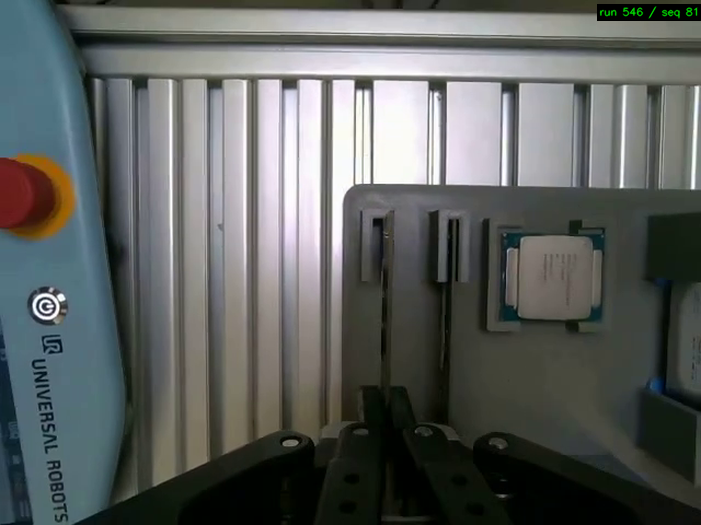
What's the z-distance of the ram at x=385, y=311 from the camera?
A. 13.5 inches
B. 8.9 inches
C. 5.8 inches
B
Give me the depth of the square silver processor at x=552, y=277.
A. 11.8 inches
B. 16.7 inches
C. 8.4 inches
C
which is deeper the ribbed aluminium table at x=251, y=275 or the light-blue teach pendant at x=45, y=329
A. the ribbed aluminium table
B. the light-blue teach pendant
A
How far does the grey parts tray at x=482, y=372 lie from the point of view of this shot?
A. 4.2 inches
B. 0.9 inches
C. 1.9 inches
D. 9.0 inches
D
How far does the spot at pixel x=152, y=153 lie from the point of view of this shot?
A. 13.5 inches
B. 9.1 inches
B
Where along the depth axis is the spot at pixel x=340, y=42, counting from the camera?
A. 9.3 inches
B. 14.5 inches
A
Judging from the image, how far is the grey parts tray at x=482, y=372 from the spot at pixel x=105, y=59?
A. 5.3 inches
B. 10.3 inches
B
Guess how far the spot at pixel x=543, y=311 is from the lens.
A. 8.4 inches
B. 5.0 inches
A
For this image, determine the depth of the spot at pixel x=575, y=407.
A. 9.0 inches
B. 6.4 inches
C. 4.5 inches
A
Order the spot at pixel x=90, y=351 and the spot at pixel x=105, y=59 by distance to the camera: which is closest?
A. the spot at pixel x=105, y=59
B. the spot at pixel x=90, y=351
B
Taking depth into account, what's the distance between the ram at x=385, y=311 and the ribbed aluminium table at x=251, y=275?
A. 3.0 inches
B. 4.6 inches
A
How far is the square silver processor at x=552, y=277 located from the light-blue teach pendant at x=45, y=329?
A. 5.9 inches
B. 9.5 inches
B
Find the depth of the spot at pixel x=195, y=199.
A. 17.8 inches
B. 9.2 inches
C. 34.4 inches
B
